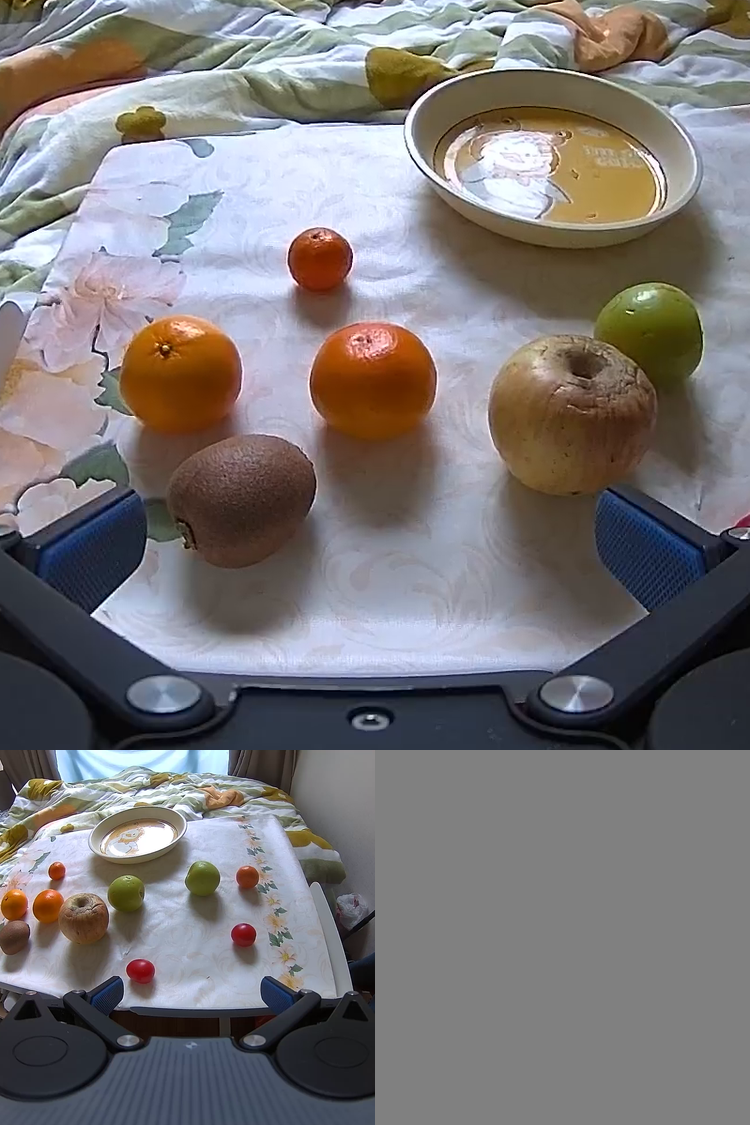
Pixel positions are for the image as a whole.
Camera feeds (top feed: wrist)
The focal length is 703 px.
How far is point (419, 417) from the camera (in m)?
0.314
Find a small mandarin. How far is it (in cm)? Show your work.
Pixel: (320, 258)
Opposite edges: (286, 259), (353, 259)
Size in the image = 353 - 286 = 67 px
Actual size ≈ 3.7 cm
Distance = focal length * actual size / size in the image = 703 * 3.7 / 67 = 38.8 cm
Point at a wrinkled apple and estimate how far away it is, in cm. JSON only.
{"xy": [574, 411], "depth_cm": 26.1}
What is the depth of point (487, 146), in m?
0.476
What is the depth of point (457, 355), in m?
0.358
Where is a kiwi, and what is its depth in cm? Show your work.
Pixel: (241, 499)
Opposite edges: (217, 442), (275, 554)
Size in the image = sqrt((275 - 217)^2 + (554 - 442)^2) = 126 px
Actual size ≈ 5.2 cm
Distance = focal length * actual size / size in the image = 703 * 5.2 / 126 = 29.0 cm
